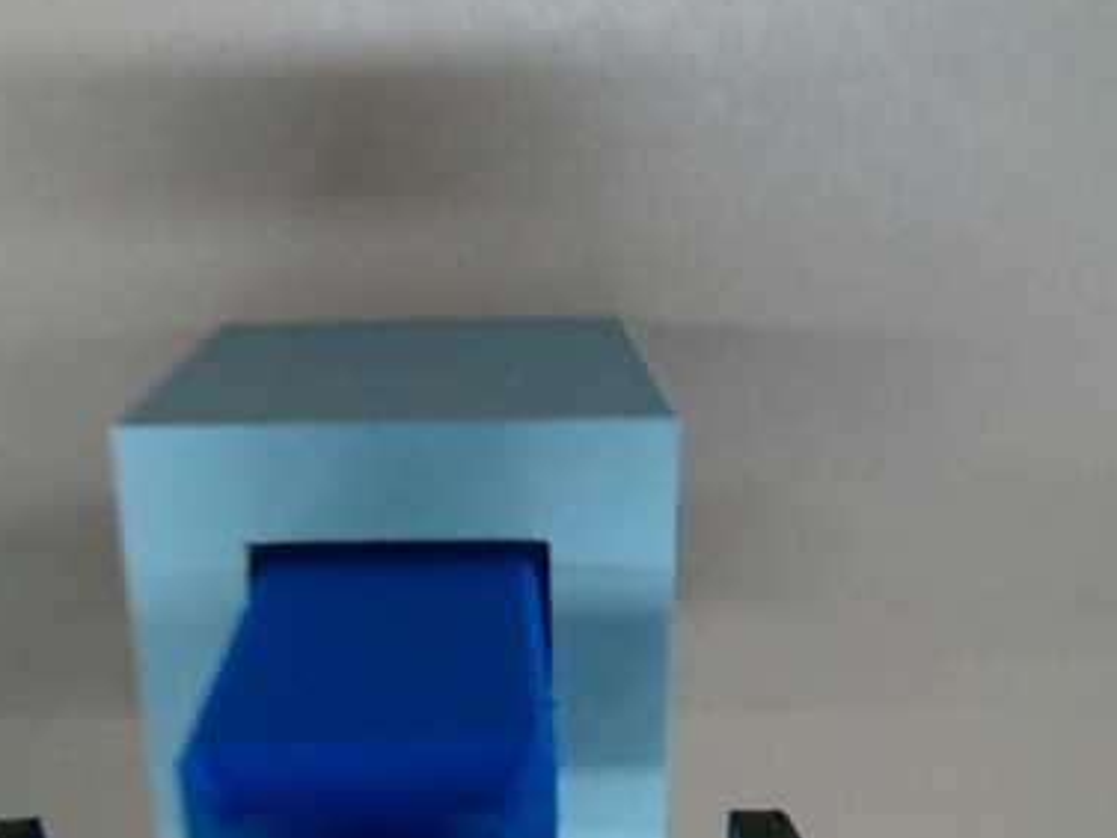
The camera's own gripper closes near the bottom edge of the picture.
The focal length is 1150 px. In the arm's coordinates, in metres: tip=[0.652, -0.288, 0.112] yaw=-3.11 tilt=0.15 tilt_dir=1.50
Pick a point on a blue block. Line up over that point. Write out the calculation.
Blue block: pixel (369, 765)
Spot straight below the gripper: (398, 805)
Offset right in the image ~ -0.001 m
Offset up in the image ~ 0.017 m
Image right, in the arm's axes = (cos(yaw), sin(yaw)) = (cos(-3.11), sin(-3.11)) = (-1.000, -0.032)
Image up, in the arm's axes = (-sin(yaw), cos(yaw)) = (0.032, -1.000)
Move = offset right * image right + offset up * image up = -0.001 * (-1.000, -0.032) + 0.017 * (0.032, -1.000) = (0.002, -0.017) m
Target = tip + move = (0.652, -0.288) + (0.002, -0.017) = (0.654, -0.305) m
Distance to move = sqrt(0.002**2 + (-0.017)**2) = 0.017 m
Already lined up (within 0.02 m)? 0.017 < 0.02, so yes
